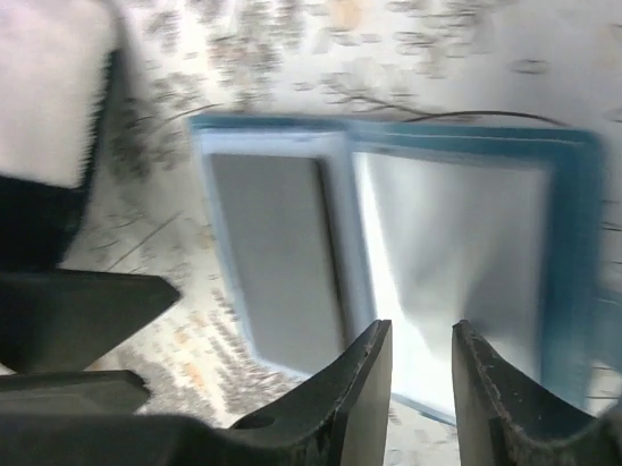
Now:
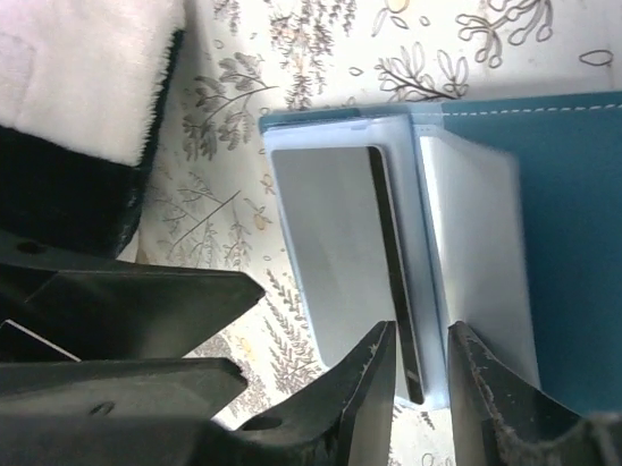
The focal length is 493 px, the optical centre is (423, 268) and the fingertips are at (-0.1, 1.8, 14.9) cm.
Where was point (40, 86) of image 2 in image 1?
out of view
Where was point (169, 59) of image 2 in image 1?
[107, 79]
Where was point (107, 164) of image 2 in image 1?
[43, 189]
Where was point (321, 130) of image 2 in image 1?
[263, 139]
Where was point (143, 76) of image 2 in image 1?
[79, 98]
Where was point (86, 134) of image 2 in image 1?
[18, 158]
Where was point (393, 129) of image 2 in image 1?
[333, 143]
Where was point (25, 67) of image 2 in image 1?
out of view
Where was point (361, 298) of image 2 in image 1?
[300, 301]
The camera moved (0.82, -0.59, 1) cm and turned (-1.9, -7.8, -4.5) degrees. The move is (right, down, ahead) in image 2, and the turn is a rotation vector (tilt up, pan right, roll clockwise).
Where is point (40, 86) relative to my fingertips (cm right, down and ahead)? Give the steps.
In image 1: out of view, so can't triangulate
Depth by eye ~ 18.1 cm
Right of the camera ~ -14.3 cm
Down from the camera ~ -6.8 cm
From the fingertips = (right, down, depth) - fingertips = (-14.3, -6.8, 18.1) - (-0.1, 1.8, 14.9) = (-14.2, -8.6, 3.2) cm
Is that point where the fingertips would close? no
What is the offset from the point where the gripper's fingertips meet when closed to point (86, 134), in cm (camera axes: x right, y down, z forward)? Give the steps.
In image 1: (18, 158)
Lens distortion: small
With the camera's turn undone = (18, 158) rotated by (1.9, 7.8, 4.5) degrees = (126, 125)
Parallax in x = 126 - 86 = 40 px
Pixels from centre = 126 - 423 = -297 px
Depth = (focal length * move right - pixels from centre * move ahead) / parallax = (493 * 0.82 - (-297) * 1) / 40 = (404.26 - (-297)) / 40 = 701.26 / 40 = 17.5 cm
Right of the camera = (x - centre x) * depth / focal length = (86 - 423) * 17.5 / 493 = -12.0 cm
Down from the camera = (y - centre y) * depth / focal length = (134 - 268) * 17.5 / 493 = -4.8 cm
From the fingertips = (right, down, depth) - fingertips = (-12.0, -4.8, 17.5) - (-0.1, 1.8, 14.9) = (-11.9, -6.6, 2.6) cm
Is that point where the fingertips would close? no
